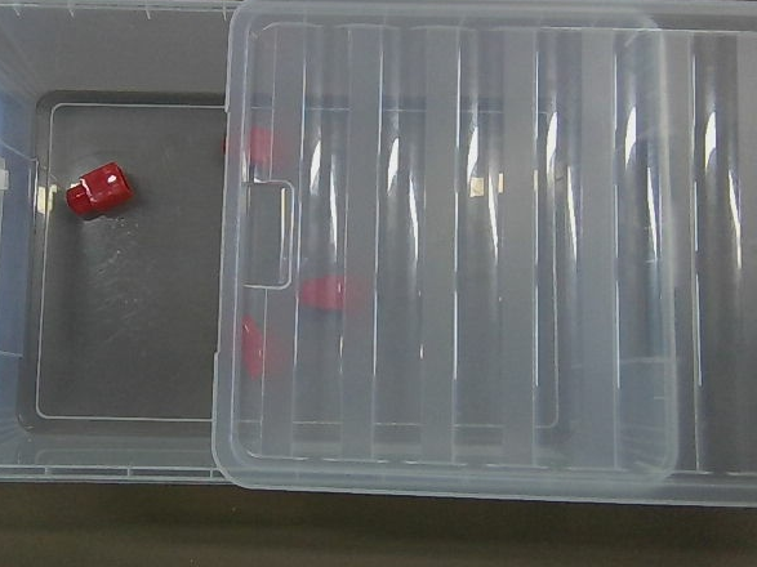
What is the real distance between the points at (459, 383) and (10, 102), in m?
0.51
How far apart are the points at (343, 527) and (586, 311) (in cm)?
31.7
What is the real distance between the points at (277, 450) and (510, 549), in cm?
29.8
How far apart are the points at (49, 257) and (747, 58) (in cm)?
63.1
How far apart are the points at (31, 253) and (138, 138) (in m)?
0.15
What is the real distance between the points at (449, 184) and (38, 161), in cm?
41.6
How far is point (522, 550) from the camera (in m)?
0.83
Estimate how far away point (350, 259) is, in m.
0.68
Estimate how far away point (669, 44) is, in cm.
70.0
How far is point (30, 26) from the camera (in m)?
0.88
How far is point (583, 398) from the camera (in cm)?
67.1
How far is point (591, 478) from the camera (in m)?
0.66
